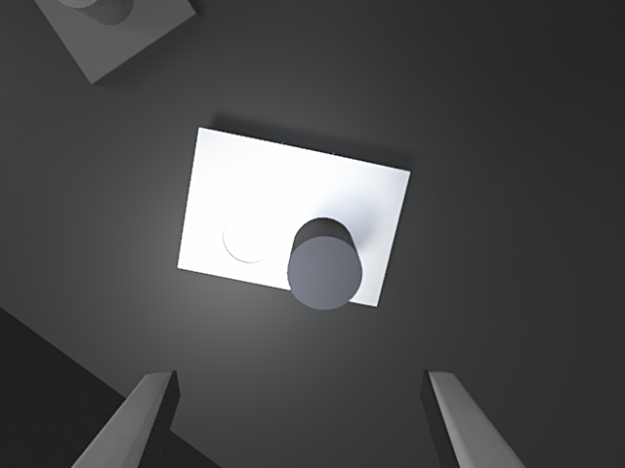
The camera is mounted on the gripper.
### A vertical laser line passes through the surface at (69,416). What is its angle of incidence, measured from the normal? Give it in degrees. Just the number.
90

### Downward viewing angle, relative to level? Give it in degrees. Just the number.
78

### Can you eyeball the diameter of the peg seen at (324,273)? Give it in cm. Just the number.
3.5

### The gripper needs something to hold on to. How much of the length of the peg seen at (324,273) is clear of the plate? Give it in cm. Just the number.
5.1

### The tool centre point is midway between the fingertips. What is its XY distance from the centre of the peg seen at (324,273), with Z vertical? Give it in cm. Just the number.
1.1

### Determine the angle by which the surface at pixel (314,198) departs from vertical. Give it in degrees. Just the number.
90

